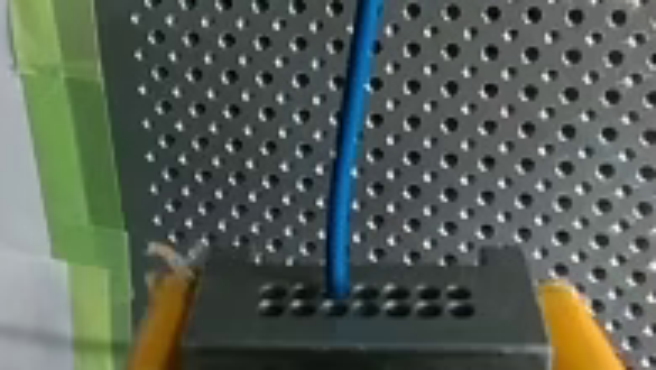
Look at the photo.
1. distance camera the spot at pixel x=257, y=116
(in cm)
55 centimetres or so.
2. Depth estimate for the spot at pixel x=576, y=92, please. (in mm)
Somewhere near 505 millimetres.
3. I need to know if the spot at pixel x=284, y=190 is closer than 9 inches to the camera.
nope
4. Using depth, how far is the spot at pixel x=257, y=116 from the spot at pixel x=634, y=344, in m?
It comes to 0.24 metres.
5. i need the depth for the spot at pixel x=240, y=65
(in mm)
Maybe 540 millimetres.
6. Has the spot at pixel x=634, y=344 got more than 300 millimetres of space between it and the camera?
yep
